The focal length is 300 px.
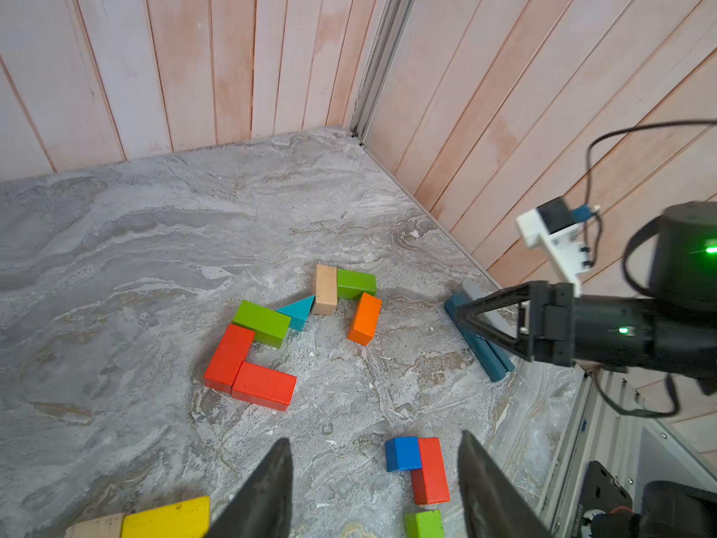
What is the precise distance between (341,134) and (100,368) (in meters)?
0.574

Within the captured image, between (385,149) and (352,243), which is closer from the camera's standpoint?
(352,243)

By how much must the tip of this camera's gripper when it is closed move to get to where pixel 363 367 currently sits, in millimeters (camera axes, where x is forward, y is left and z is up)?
(307, -2, -72)

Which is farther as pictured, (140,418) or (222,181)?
(222,181)

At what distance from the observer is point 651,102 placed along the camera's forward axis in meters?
0.411

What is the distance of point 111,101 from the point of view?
1.306 ft

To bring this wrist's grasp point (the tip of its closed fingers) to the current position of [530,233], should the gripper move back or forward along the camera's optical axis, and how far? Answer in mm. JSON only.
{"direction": "forward", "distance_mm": 194}

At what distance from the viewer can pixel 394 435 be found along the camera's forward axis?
0.365 m

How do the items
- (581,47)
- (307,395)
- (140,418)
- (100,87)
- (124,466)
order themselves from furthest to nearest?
(581,47) > (100,87) > (307,395) > (140,418) > (124,466)

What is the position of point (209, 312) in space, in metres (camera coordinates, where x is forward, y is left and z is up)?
(0.374, 0.179, -0.050)

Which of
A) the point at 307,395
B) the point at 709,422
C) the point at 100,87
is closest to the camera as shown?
the point at 307,395

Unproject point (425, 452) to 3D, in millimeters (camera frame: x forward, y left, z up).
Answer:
(338, -77, -198)

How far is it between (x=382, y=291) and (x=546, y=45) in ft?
1.471

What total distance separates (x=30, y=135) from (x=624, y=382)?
988 mm

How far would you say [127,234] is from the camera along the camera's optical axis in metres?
0.394

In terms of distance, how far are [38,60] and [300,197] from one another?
0.317 meters

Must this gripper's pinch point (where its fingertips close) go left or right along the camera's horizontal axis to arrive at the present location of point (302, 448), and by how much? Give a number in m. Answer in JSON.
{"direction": "left", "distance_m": 0.065}

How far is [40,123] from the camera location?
367mm

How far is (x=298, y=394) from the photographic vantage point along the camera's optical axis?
35.6 cm

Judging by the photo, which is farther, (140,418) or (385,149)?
(385,149)

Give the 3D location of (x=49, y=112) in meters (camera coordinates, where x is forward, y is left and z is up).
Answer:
(0.366, 0.350, 0.166)

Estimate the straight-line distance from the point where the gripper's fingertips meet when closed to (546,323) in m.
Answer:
0.222

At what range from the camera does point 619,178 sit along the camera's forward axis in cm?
46.5

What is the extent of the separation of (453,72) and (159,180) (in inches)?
21.00

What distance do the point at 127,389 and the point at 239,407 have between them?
0.347 ft

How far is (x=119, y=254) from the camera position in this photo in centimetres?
37.7

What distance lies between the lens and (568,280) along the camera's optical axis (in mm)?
270
